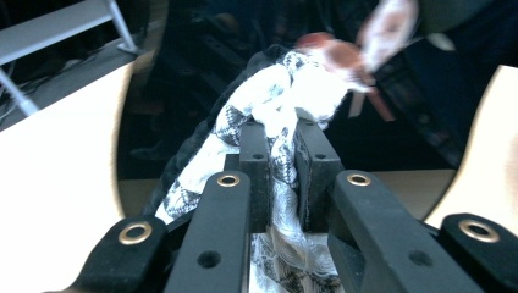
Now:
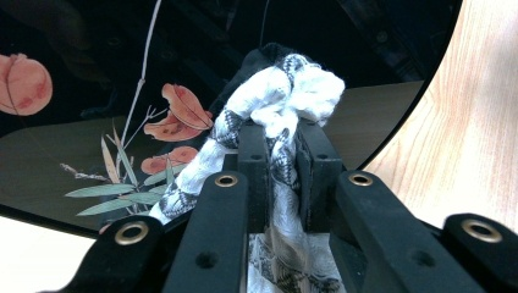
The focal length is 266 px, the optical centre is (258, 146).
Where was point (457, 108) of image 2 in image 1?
[466, 175]
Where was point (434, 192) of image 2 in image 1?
hidden
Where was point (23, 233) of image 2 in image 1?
hidden
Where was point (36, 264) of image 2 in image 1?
hidden
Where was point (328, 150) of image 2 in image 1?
on the gripper
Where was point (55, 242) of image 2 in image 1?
hidden
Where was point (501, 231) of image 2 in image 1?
on the gripper
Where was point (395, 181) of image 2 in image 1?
hidden
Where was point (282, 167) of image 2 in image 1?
moved
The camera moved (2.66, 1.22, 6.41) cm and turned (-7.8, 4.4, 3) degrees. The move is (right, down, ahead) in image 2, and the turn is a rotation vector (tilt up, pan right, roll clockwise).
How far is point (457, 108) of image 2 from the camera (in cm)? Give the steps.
In image 1: (466, 175)
Lens distortion: small
With the camera's turn undone = (466, 175) rotated by (7.8, -4.4, -3) degrees = (435, 128)
Disparity in x = 435 - 457 = -22 px
Pixels from centre = 435 - 258 = 177 px
Depth = (focal length * move right - pixels from centre * move ahead) / disparity = (266 * 2.66 - 177 * 6.41) / (-22) = (707.56 - 1134.57) / (-22) = -427.01 / (-22) = 19.4 cm
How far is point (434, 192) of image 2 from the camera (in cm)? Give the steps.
In image 1: hidden, so can't triangulate
Estimated depth ~ 16.2 cm
